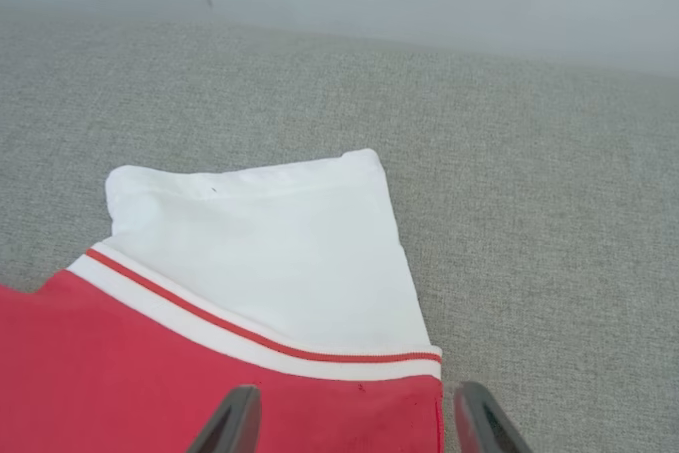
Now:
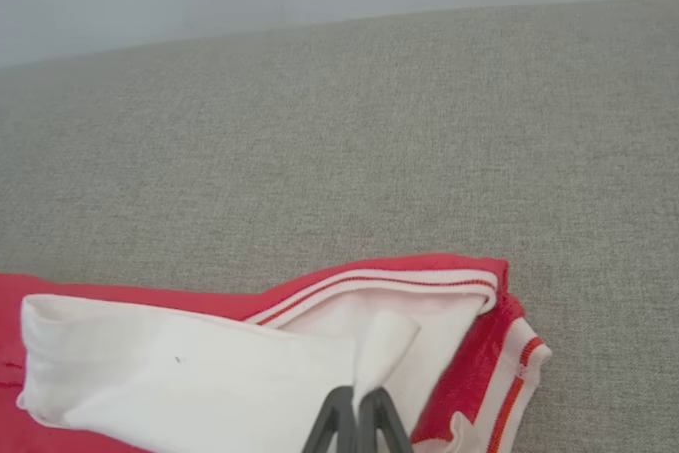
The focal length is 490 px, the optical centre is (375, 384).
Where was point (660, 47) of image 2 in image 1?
[607, 157]
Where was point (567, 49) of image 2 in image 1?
[518, 143]
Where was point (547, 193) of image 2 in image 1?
[480, 331]
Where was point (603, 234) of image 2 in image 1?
[527, 388]
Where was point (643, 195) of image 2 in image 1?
[568, 346]
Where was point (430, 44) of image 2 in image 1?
[378, 105]
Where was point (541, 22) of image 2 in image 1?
[496, 98]
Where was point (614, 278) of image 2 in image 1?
[531, 440]
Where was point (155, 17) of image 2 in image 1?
out of view
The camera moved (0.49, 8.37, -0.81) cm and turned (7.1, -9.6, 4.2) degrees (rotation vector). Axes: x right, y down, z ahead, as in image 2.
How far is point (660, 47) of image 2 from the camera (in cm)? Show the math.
Same point in image 1: (607, 157)
Lens distortion: too large to triangulate
Depth by eye ≈ 26.3 cm
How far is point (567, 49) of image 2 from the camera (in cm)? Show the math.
Same point in image 1: (518, 143)
Lens distortion: small
Without the rotation = (518, 143) rotated by (-7.1, 9.6, -4.2) degrees = (585, 190)
Disparity in y = 190 − 49 = 141 px
Pixels from centre = 190 − 384 = -194 px
Depth = (focal length × move down − pixels from centre × move ahead) / disparity = (490 × 8.37 − (-194) × (-0.81)) / 141 = (4101.3 − 157.14) / 141 = 3944.16 / 141 = 28.0 cm
